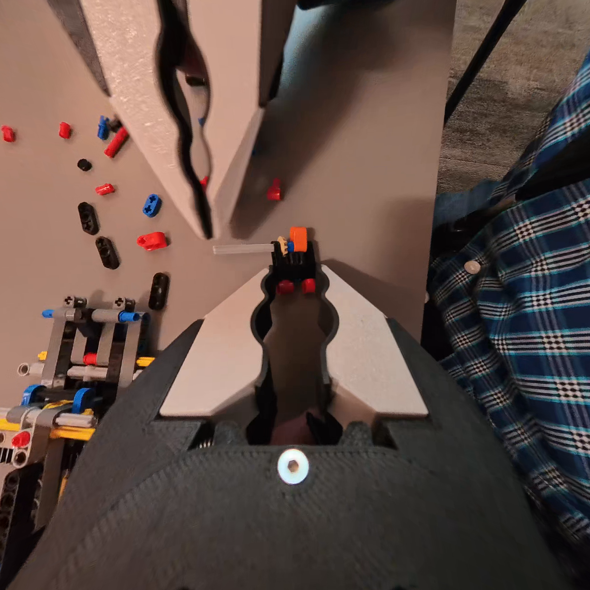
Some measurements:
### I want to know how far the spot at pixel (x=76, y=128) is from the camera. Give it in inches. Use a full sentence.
Seen from the camera, the spot at pixel (x=76, y=128) lies at a depth of 7.2 inches.

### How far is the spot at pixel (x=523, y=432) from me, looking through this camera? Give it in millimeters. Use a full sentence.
The range from the camera to the spot at pixel (x=523, y=432) is 137 millimeters.

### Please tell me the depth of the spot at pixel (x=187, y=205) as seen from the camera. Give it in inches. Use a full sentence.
The distance between the lens and the spot at pixel (x=187, y=205) is 4.7 inches.

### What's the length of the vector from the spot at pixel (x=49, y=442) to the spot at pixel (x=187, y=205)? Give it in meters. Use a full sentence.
From the spot at pixel (x=49, y=442) to the spot at pixel (x=187, y=205) it is 0.129 meters.

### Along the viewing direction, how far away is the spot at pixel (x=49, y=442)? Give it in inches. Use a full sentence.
The camera is separated from the spot at pixel (x=49, y=442) by 4.6 inches.

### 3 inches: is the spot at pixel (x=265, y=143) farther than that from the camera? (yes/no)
yes

